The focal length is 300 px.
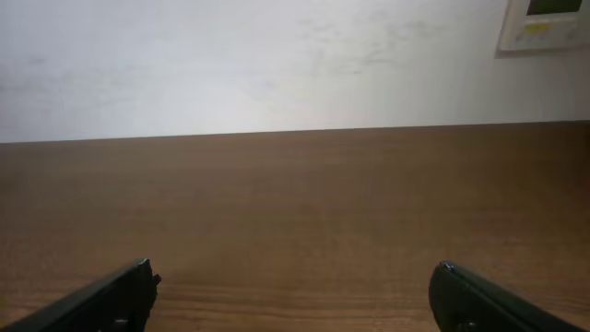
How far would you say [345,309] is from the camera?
0.270 meters

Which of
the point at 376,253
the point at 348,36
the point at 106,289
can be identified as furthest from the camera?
the point at 348,36

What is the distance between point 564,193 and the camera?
396 mm

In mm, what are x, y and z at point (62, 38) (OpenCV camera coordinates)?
(-436, -240, 561)

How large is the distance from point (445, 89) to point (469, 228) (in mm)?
321

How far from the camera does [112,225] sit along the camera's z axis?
39.8cm

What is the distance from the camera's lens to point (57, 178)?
1.725 feet

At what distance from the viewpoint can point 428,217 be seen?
14.64 inches

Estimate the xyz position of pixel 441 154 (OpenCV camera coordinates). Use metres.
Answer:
(0.253, -0.018, 0.507)

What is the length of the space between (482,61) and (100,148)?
0.774 meters

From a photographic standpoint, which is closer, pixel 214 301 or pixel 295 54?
pixel 214 301

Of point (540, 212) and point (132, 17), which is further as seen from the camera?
point (132, 17)

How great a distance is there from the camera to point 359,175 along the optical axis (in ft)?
1.530

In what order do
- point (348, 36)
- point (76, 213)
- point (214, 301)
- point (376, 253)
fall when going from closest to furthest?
point (214, 301), point (376, 253), point (76, 213), point (348, 36)

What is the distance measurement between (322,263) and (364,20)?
1.393 feet

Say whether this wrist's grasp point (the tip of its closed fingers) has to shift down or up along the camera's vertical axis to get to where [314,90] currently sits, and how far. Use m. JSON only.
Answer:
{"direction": "up", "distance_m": 0.180}

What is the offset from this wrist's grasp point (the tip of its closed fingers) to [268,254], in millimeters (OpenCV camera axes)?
(-26, 65, 241)

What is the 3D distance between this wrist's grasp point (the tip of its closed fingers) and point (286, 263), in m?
0.238

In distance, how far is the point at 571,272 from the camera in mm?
288

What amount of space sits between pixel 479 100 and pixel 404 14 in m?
0.224

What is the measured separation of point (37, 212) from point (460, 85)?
2.431ft

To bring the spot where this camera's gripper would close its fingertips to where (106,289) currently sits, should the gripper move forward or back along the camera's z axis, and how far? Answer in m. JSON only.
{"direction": "back", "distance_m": 0.024}

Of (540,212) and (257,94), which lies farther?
(257,94)

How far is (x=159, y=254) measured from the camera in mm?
346

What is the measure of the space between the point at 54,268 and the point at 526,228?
21.44 inches

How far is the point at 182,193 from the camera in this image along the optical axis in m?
0.457

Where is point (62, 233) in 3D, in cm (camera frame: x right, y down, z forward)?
(-30.3, 9.1, 39.0)
